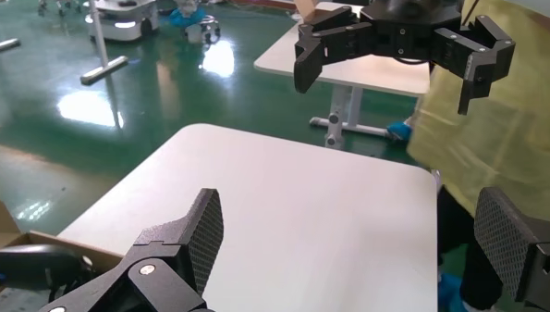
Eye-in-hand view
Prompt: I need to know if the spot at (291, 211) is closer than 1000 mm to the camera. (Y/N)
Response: Y

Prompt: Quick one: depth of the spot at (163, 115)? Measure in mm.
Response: 2731 mm

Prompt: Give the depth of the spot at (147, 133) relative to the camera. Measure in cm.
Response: 253 cm

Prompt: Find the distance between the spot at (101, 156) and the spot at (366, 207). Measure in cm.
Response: 192 cm

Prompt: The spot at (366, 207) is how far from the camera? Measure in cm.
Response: 76 cm

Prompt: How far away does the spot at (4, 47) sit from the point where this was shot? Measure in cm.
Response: 361 cm

